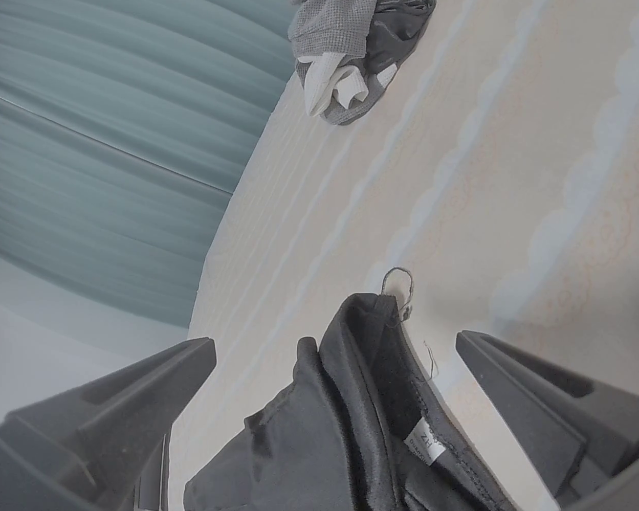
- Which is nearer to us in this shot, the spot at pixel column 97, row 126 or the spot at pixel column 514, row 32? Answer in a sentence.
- Of the two, the spot at pixel column 97, row 126 and the spot at pixel column 514, row 32, the one nearest the camera is the spot at pixel column 514, row 32.
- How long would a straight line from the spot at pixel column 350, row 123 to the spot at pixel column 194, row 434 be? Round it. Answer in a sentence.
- Going straight from the spot at pixel column 350, row 123 to the spot at pixel column 194, row 434 covers 72 cm.
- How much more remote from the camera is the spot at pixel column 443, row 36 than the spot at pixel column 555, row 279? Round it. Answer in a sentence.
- The spot at pixel column 443, row 36 is more remote from the camera than the spot at pixel column 555, row 279 by 8 cm.
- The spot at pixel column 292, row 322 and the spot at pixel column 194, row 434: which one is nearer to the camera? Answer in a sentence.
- Comparing how far the spot at pixel column 292, row 322 and the spot at pixel column 194, row 434 are from the camera, the nearer is the spot at pixel column 292, row 322.
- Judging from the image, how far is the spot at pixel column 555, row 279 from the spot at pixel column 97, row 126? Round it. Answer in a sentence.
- The estimated distance from the spot at pixel column 97, row 126 to the spot at pixel column 555, row 279 is 197 cm.
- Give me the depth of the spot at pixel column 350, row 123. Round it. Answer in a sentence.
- The camera is separated from the spot at pixel column 350, row 123 by 28 cm.
